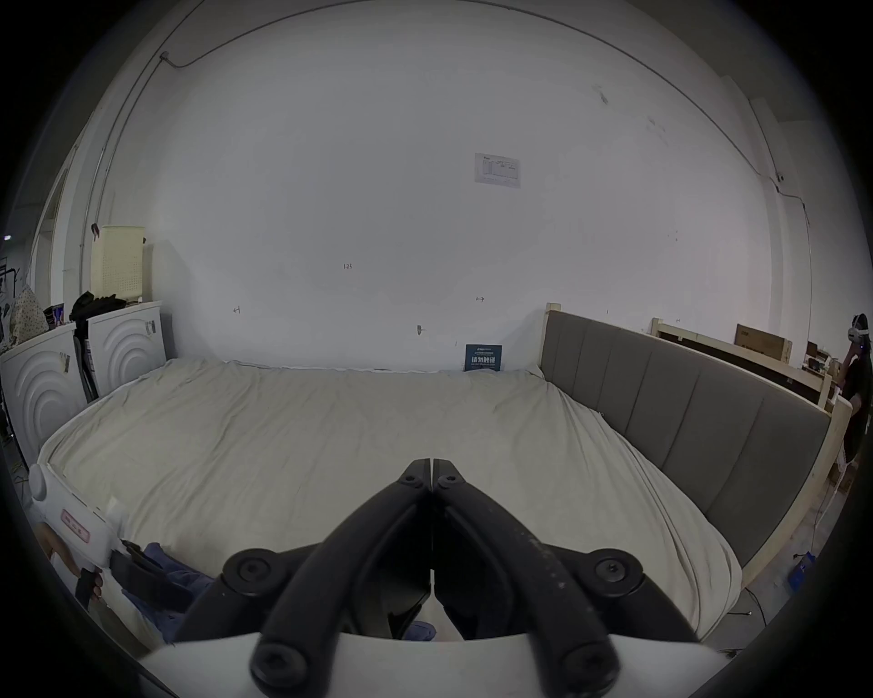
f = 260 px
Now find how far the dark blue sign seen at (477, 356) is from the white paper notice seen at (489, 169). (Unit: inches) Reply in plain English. Straight line: 36.0 inches.
